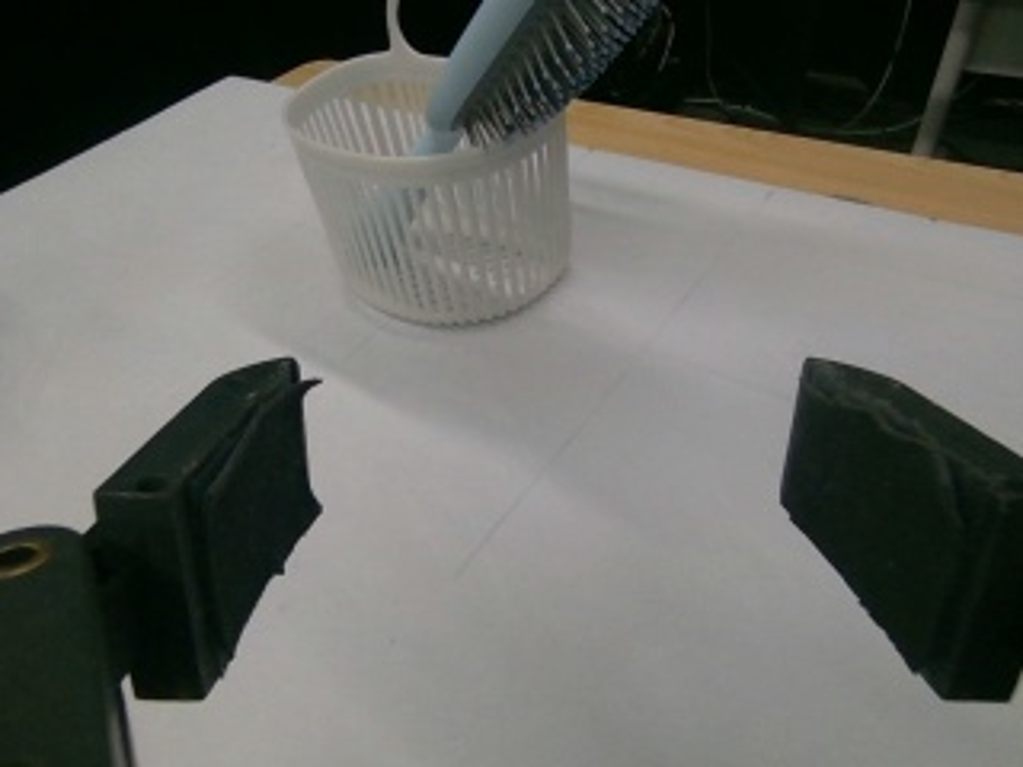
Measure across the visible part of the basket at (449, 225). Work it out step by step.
Real span: about 15.9 cm
Opposite edges: (326, 72), (543, 289)
Span in pixels = sqrt((543 - 326)^2 + (289 - 72)^2) = 307 px
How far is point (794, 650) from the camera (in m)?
0.208
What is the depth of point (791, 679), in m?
0.202
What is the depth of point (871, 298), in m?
0.312
